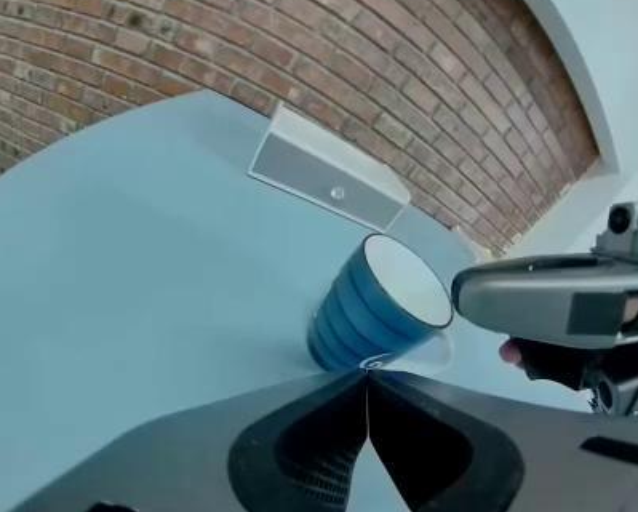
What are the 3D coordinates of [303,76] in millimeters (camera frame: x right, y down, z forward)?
(-50, -423, 495)

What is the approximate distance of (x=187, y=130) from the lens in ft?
1.033

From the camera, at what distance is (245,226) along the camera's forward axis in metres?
0.243

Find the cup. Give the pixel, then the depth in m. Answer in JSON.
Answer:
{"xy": [374, 303], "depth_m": 0.121}

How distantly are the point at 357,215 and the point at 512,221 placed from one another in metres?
0.810

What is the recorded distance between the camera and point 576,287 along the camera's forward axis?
0.065 meters

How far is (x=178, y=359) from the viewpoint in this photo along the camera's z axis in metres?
0.130

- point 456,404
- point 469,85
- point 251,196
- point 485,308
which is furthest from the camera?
point 469,85

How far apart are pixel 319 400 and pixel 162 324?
116 mm

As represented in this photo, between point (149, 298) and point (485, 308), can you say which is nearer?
point (485, 308)

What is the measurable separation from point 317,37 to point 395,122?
0.285 m

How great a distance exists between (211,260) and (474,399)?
0.196 meters

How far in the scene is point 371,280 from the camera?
4.79 inches

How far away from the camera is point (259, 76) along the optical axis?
1.614ft

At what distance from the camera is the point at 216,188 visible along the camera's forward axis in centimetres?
26.1

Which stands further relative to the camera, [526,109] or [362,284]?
[526,109]

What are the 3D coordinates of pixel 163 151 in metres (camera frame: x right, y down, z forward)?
(-0.186, -0.121, 0.255)

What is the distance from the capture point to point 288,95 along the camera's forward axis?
523mm
